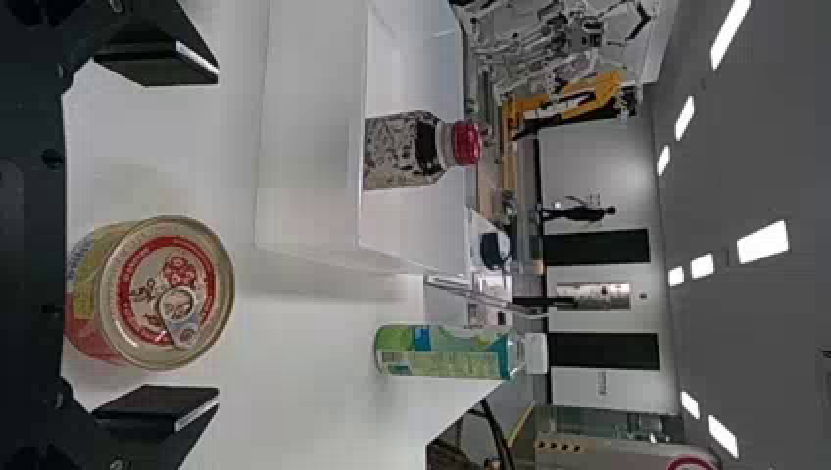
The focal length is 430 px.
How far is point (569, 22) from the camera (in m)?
3.49
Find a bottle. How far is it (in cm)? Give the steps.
Position in the image: (416, 145)
Endpoints: (418, 110), (424, 184)
Size in pixels = √((424 - 418)² + (184 - 110)²) = 74 px
True size ≈ 6.4 cm
Distance = focal length × true size / size in pixels = 430 × 6.4 / 74 = 37.2 cm
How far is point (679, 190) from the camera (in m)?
6.70
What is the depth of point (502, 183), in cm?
516.7
